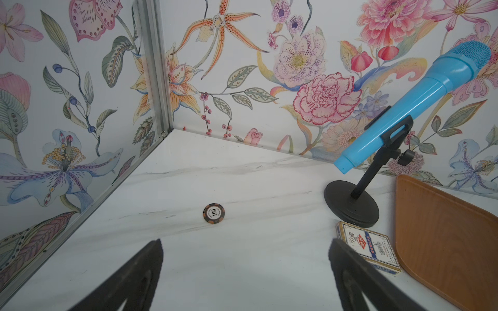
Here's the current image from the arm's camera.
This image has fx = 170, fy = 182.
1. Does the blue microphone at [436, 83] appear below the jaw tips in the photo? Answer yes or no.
no
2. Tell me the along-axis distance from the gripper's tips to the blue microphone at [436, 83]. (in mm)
193mm
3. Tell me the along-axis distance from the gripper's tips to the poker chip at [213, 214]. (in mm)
178mm
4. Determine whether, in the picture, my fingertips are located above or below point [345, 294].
above
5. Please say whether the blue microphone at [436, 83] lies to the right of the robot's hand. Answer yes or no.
yes
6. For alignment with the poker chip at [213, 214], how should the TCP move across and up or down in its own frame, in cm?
left: 6.2cm, down: 15.6cm
